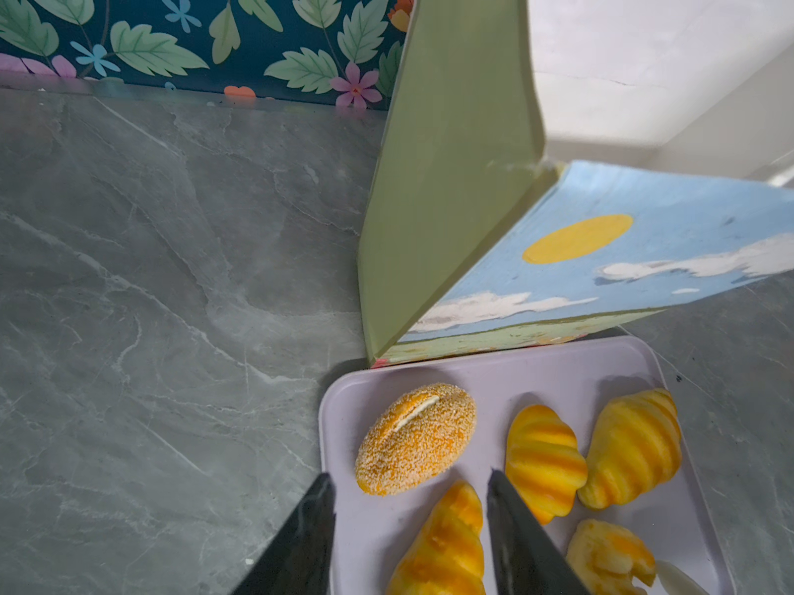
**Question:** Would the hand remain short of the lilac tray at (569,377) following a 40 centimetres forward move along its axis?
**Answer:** no

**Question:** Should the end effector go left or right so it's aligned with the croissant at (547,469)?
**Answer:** Right, no doubt.

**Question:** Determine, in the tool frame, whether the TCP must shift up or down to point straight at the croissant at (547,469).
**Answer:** To aim directly at the croissant at (547,469), the end effector must shift, in its own frame, down.

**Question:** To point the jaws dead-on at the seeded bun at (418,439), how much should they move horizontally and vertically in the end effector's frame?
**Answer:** The alignment correction needed for the seeded bun at (418,439) in the gripper's frame is 0.6 centimetres to the right and 11.2 centimetres down.

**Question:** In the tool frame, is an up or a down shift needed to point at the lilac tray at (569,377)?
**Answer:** For pointing at the lilac tray at (569,377), the required vertical shift in the tool frame is down.

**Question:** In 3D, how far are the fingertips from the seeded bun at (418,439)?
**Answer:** The fingertips are 16.4 centimetres from the seeded bun at (418,439).

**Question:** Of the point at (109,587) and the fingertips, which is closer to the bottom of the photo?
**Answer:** The point at (109,587) is nearer the bottom of the photo than the fingertips.

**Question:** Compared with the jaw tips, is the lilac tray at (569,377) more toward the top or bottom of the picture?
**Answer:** The lilac tray at (569,377) is nearer the top of the picture than the jaw tips.

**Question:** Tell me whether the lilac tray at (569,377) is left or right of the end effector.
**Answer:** Right.

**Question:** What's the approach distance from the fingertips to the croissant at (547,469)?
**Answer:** 12.8 centimetres in the pointing direction.

